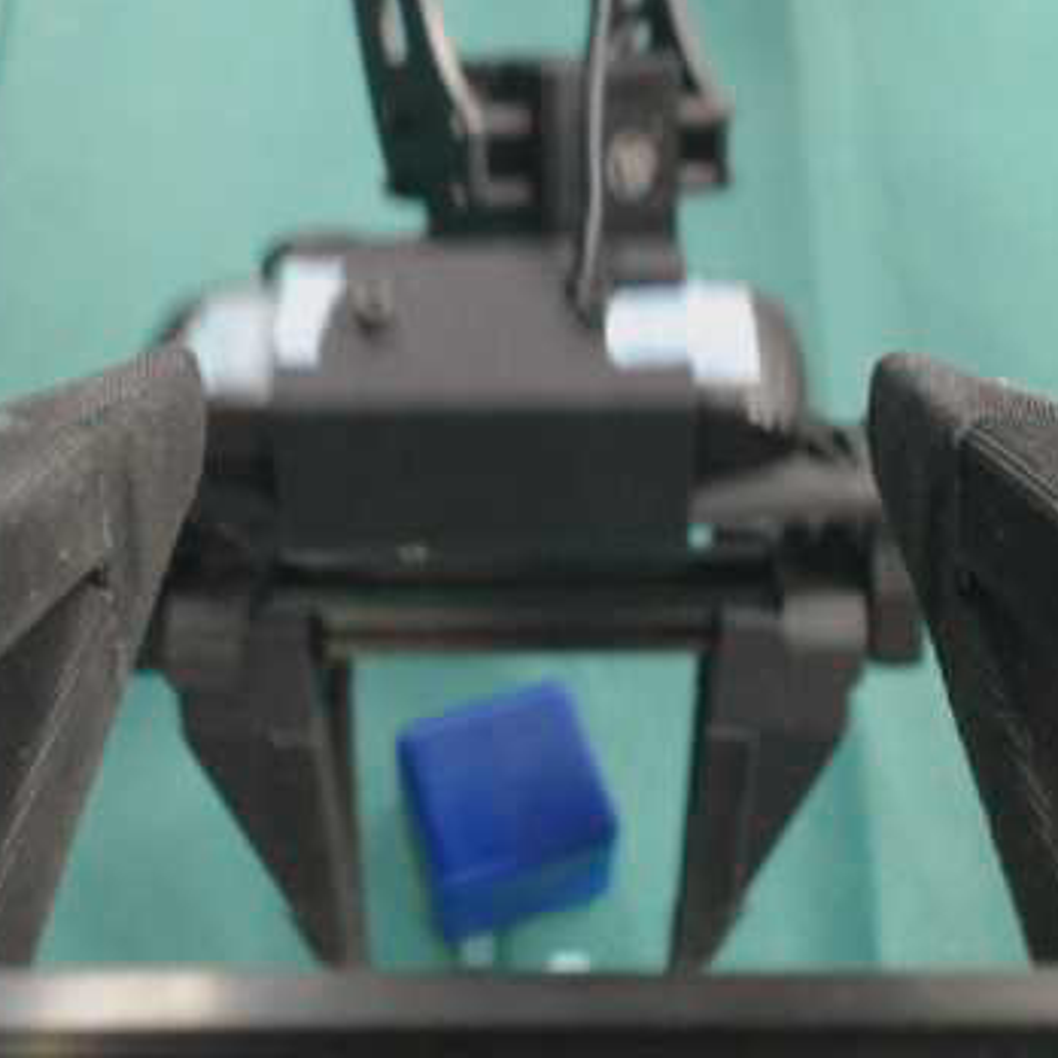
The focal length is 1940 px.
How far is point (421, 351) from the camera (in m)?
0.245
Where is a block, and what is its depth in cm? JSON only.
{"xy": [506, 807], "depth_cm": 39.1}
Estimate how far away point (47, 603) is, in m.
0.126
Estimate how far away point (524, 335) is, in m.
0.247
